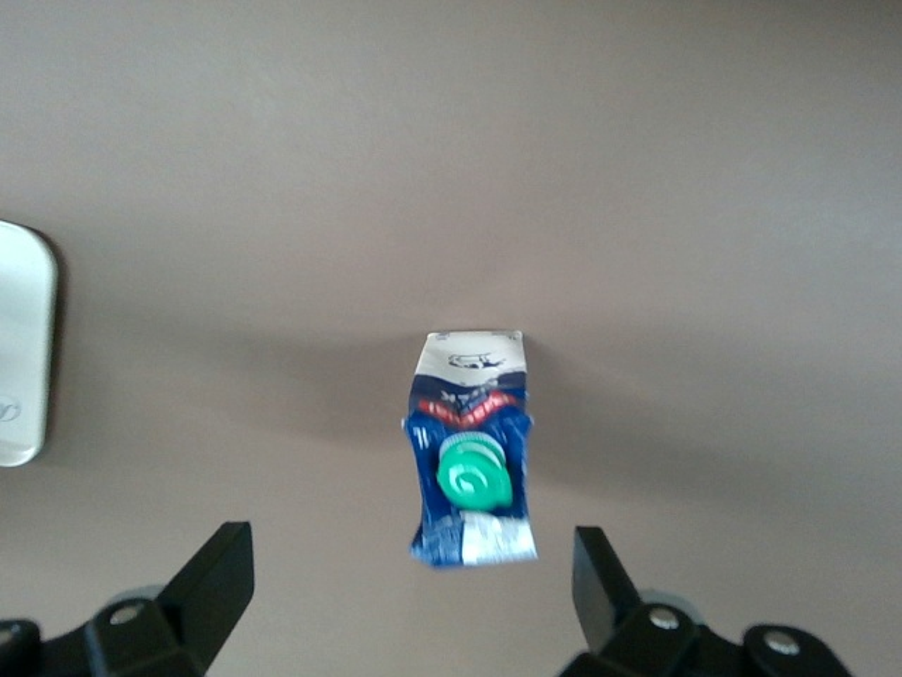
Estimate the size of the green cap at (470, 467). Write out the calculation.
Physical size ≈ 3.7 cm
Edge pixels: (463, 434), (481, 511)
Apparent size = √((481 − 463)² + (511 − 434)²) = 79 px
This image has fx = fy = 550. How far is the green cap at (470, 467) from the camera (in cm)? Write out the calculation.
Distance = focal length × physical size / apparent size = 550 × 3.7 / 79 = 25.8 cm
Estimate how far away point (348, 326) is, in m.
0.445
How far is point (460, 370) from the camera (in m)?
0.345
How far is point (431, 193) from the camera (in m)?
0.415
